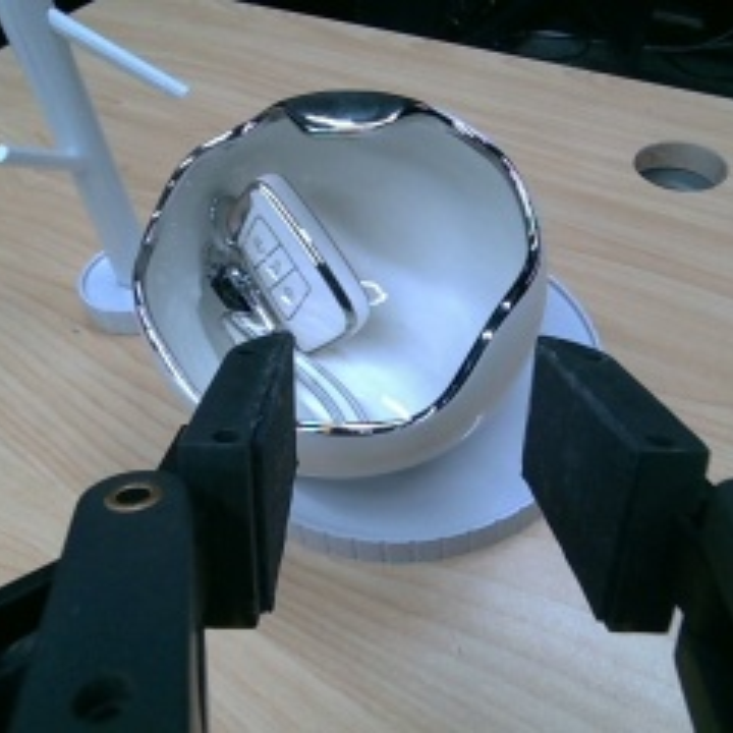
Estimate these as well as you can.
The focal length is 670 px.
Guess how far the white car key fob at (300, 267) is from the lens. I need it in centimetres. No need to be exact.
25 centimetres.
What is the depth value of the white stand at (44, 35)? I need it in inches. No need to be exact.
9 inches.
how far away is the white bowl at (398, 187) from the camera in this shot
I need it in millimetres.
257 millimetres.
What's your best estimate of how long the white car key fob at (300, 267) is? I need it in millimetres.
64 millimetres.
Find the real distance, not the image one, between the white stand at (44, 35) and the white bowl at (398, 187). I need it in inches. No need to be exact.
6 inches.
